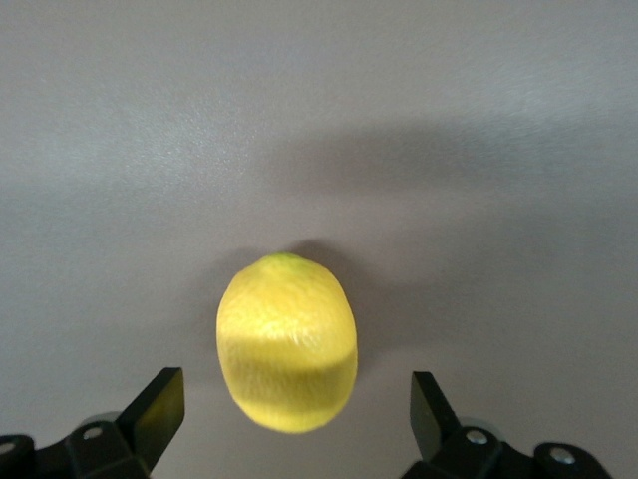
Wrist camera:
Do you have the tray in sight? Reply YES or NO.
NO

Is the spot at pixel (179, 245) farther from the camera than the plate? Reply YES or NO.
not in frame

In this picture, how far from the camera is the yellow lemon? No need to be exact.
15 cm

Which one is farther, camera-wise: the spot at pixel (99, 93) or the spot at pixel (367, 384)?
the spot at pixel (367, 384)

